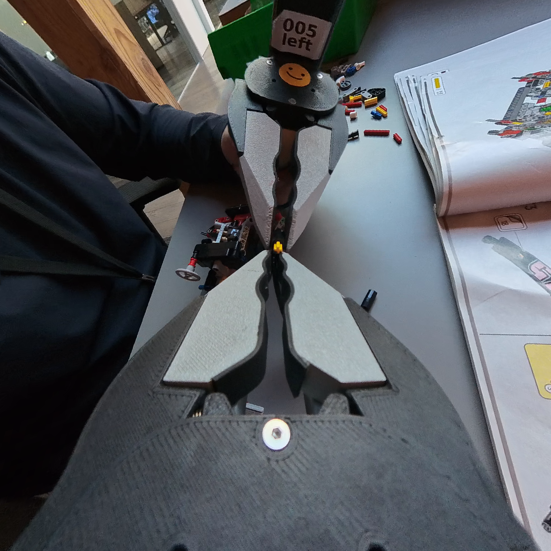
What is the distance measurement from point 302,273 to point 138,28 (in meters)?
5.098

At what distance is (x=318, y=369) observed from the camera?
0.221ft

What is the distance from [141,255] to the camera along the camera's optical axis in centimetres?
34.2

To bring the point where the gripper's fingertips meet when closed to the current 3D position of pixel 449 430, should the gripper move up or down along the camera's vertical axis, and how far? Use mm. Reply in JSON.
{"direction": "down", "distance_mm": 51}

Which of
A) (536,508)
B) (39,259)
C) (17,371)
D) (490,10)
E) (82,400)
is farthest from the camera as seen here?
(490,10)

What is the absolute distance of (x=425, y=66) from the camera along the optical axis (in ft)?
1.019

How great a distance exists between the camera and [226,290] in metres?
0.099

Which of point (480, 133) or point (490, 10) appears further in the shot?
point (490, 10)

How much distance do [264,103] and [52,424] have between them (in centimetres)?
40.1

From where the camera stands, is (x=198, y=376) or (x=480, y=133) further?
(x=480, y=133)

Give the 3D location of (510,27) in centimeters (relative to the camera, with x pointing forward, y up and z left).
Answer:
(28.7, 30.7, -29.1)

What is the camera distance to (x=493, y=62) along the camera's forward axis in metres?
0.264

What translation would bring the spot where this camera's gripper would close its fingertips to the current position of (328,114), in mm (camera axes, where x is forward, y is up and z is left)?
(28, 112, -42)

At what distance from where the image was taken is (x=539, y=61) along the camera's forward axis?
238 mm

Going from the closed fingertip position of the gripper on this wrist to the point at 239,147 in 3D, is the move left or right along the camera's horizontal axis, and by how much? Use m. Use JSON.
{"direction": "left", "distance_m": 0.024}

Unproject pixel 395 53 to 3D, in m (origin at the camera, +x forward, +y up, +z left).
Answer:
(0.357, 0.342, -0.186)

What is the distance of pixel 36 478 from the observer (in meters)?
0.285

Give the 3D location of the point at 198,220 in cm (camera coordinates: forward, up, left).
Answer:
(34.5, 8.3, 11.5)

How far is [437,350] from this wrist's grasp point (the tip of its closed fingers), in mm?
131

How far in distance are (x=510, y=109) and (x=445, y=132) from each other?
53 millimetres

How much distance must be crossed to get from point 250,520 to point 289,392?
155mm

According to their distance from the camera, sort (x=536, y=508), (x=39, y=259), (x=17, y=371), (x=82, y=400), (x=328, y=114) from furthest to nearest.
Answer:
(x=82, y=400) → (x=39, y=259) → (x=17, y=371) → (x=328, y=114) → (x=536, y=508)

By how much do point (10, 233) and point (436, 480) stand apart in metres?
0.352

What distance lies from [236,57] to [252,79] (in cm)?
41.9

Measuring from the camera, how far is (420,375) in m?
0.066

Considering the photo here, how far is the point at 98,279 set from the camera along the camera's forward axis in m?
0.288

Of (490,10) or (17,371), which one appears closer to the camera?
(17,371)
